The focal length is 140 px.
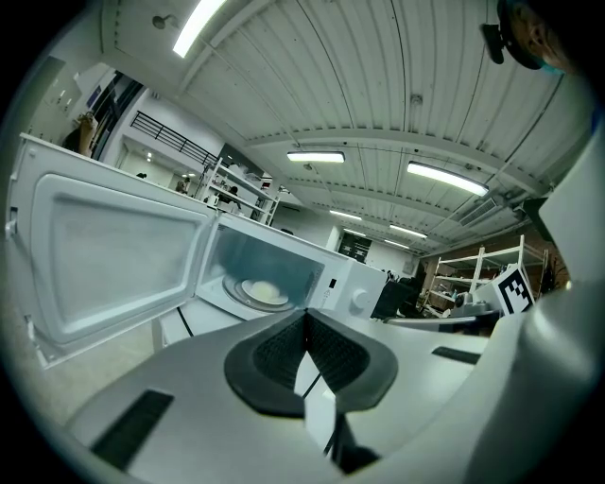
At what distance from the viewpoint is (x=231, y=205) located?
9.367ft

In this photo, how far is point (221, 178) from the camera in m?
2.189

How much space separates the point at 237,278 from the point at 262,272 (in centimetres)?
11.5

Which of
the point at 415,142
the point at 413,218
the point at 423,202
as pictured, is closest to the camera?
the point at 415,142

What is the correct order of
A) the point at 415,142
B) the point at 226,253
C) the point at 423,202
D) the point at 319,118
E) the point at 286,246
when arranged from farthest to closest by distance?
the point at 423,202, the point at 319,118, the point at 415,142, the point at 226,253, the point at 286,246

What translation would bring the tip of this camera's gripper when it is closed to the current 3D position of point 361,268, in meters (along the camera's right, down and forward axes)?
(0.111, 0.009, 0.165)

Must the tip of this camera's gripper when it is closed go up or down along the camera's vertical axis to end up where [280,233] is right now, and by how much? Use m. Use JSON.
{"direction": "up", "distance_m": 0.064}

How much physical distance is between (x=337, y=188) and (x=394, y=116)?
2040 millimetres

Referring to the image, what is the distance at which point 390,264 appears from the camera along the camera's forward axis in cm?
368.9

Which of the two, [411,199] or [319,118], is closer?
[319,118]

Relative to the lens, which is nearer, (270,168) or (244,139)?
(244,139)

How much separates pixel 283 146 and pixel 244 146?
0.853 metres

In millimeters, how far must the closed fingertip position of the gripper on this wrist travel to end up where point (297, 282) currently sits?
476

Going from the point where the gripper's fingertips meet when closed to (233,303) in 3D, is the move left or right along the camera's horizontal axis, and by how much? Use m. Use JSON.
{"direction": "left", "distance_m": 0.174}

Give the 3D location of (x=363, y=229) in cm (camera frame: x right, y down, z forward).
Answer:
(164.6, -24.1, 371.5)

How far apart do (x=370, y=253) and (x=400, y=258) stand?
0.912 m

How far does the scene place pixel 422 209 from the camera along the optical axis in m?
2.458

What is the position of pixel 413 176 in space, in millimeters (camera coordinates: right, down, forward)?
(1806, -1011, 1890)

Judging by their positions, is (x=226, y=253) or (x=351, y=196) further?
(x=351, y=196)

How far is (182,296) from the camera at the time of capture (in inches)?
9.97

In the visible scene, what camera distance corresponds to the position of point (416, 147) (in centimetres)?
124.5

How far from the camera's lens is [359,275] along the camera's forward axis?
275mm

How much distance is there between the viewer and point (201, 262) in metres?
0.297

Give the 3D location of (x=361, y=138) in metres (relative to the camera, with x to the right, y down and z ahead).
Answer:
(0.740, -1.259, 1.521)

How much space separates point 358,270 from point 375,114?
1.868 m

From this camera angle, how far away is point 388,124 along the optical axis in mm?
1257

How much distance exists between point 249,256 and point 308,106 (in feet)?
6.385
